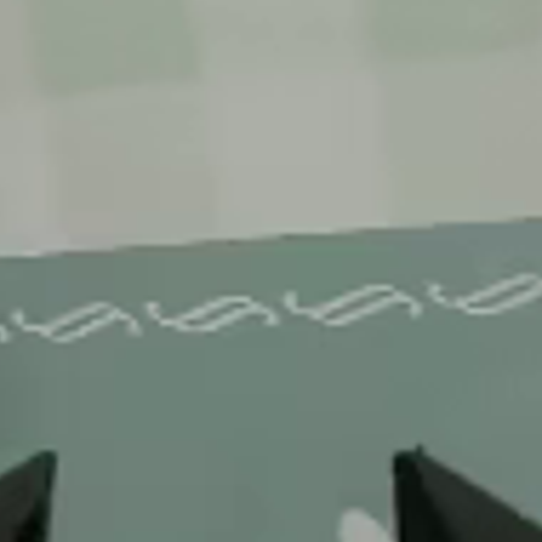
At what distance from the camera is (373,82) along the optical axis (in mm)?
313

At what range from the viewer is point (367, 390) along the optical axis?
0.34 m

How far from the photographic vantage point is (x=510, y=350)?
0.33 m

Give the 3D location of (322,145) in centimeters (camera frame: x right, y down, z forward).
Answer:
(1.2, -3.1, 32.0)

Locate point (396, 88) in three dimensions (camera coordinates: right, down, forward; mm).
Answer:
(30, -44, 313)

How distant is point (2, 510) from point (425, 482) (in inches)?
2.26

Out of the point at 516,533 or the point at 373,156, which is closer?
the point at 516,533

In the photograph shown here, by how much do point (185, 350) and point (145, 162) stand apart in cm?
5.2

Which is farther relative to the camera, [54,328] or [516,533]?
[54,328]

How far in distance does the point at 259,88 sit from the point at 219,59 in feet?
0.04

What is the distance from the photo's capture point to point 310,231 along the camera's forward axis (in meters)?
0.33

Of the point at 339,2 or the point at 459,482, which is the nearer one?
the point at 459,482

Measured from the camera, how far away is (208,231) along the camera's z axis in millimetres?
330

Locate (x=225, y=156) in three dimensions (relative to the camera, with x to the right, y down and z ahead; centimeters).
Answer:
(-1.1, -2.8, 32.3)

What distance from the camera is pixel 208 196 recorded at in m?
0.33

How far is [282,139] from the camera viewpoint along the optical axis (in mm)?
320

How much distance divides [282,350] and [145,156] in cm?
6.2

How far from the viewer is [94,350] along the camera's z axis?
34.5cm

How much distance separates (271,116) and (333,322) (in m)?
0.06

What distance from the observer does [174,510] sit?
0.36 metres

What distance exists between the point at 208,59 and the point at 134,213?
4.5 centimetres
